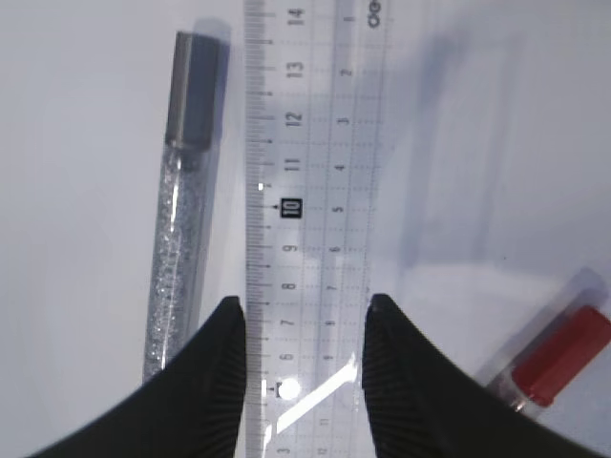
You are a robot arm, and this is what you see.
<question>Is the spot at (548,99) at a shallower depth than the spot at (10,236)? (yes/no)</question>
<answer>Yes</answer>
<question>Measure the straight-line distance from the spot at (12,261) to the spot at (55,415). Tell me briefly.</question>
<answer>Approximately 7.2 centimetres.</answer>
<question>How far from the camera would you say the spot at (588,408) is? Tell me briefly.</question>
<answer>Approximately 15.6 centimetres.</answer>
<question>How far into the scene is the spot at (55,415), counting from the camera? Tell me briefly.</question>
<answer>Depth: 20.5 centimetres.</answer>
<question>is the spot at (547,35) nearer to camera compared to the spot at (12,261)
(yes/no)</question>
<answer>Yes</answer>
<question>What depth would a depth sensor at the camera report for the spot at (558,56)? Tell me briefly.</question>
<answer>Estimated at 12.6 centimetres.</answer>
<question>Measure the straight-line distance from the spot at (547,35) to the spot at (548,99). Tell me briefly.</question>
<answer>Around 1.7 centimetres, point to point.</answer>
